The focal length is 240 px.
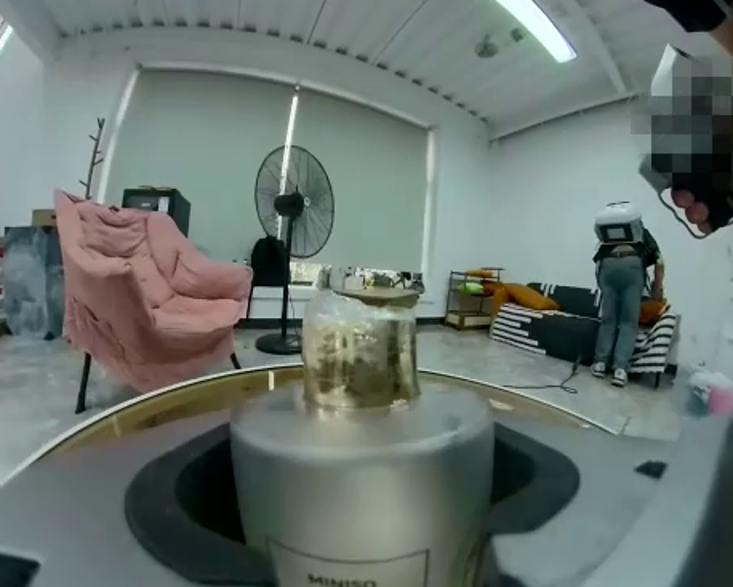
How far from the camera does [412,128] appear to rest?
109.99 inches

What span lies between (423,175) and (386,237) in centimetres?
102.8

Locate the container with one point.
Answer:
[362, 519]

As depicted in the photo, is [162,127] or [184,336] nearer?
[184,336]

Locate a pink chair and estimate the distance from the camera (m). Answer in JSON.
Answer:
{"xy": [146, 304], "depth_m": 0.506}

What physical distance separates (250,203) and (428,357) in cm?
215.8

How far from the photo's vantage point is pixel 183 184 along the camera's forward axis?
1.849 m

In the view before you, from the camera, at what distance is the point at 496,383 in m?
1.421

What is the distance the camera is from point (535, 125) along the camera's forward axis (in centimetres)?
254.5

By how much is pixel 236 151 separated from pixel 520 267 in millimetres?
3622

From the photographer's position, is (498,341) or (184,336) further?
(498,341)

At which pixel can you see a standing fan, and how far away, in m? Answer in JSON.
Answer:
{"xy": [293, 200], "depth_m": 1.590}

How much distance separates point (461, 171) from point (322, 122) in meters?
1.926

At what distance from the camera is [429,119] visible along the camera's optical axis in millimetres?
2683

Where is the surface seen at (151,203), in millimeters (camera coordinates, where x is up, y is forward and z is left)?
(589, 1215, 1417)

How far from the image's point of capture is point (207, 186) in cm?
195.1

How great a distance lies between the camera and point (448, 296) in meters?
3.094

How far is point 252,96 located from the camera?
1965mm

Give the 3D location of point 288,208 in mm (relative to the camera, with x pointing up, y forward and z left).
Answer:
(598, 1600, 545)
